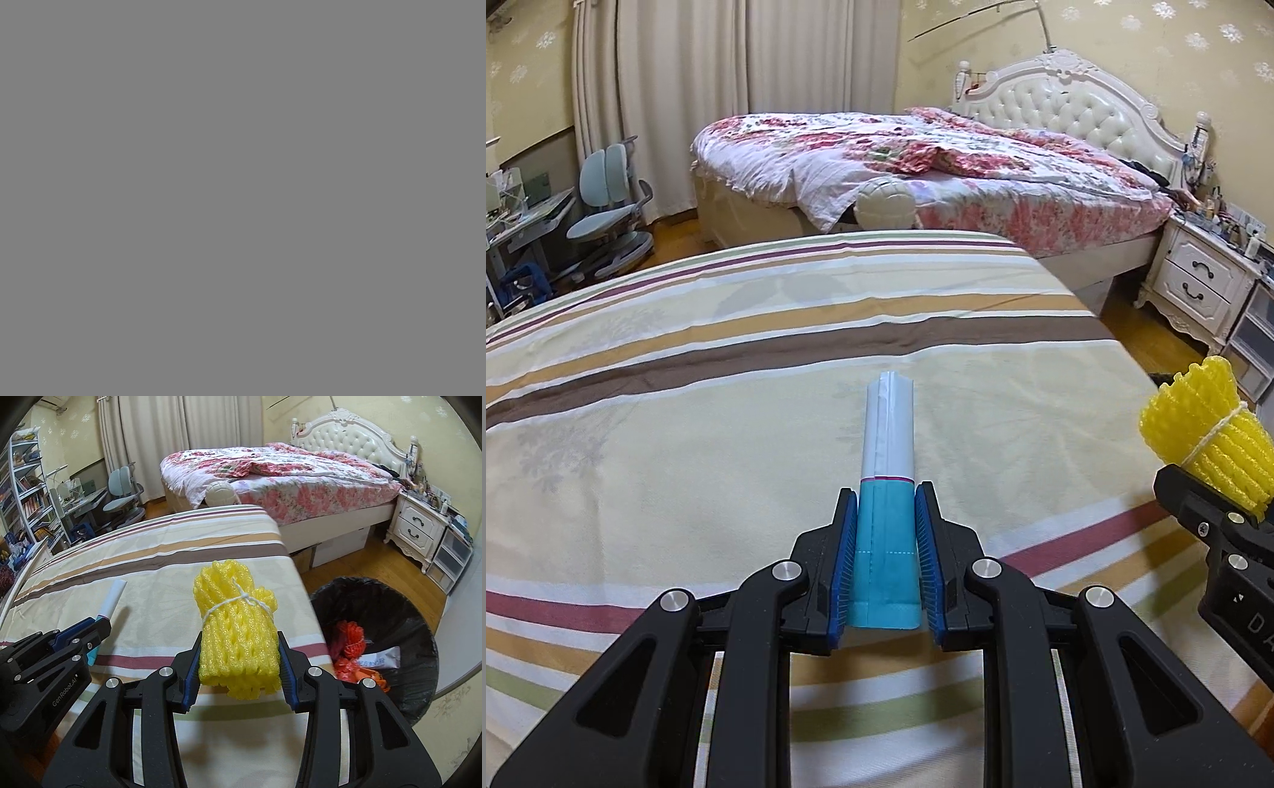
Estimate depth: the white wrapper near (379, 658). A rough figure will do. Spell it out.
Twenty-five centimetres
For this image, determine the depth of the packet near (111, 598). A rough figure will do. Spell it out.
Fifteen centimetres
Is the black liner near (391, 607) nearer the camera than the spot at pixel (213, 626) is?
No
